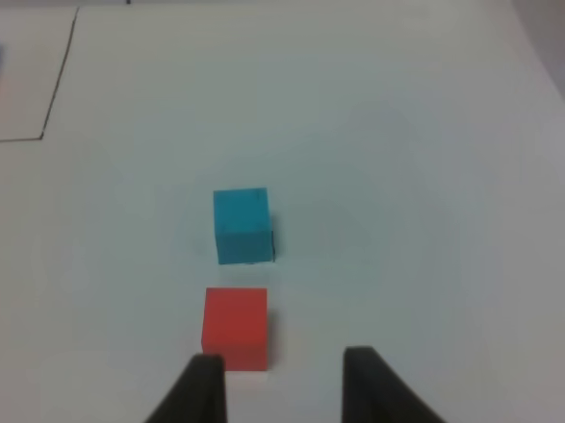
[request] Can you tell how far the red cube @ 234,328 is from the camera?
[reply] 36.6 cm.
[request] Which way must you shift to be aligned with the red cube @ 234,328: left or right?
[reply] Left.
